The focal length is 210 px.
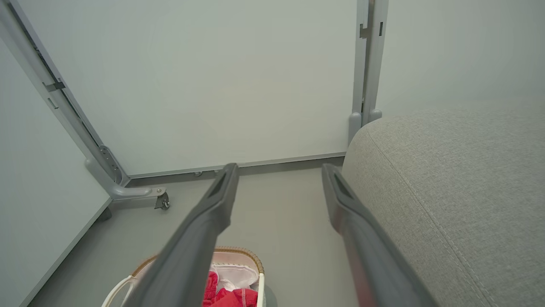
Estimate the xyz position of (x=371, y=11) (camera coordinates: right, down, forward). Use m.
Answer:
(0.279, -0.396, 0.572)

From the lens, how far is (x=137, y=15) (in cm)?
57.4

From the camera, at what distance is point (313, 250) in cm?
57.9

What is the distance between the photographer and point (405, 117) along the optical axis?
1.369ft

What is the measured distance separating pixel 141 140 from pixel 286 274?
0.702 metres

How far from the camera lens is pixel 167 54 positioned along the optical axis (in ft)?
2.073

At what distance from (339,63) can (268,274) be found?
2.097 feet

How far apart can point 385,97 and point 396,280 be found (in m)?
0.755

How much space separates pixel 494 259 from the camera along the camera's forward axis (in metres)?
0.189

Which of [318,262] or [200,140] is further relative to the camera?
[200,140]

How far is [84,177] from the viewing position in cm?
68.9

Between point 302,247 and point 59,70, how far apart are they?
3.148ft

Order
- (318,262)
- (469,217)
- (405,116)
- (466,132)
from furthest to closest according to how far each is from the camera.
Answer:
1. (318,262)
2. (405,116)
3. (466,132)
4. (469,217)

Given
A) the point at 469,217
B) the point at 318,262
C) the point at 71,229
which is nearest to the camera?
the point at 469,217

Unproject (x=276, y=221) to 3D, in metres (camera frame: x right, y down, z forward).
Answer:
(0.015, 0.223, 0.682)

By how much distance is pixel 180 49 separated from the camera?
0.623 metres

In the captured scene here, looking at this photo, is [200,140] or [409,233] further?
[200,140]

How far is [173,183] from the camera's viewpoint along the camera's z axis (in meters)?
0.937

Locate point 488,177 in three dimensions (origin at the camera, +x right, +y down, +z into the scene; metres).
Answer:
(0.271, 0.030, 0.251)

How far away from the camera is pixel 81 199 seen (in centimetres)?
66.8

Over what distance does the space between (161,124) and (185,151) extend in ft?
0.436

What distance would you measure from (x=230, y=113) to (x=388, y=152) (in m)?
0.526
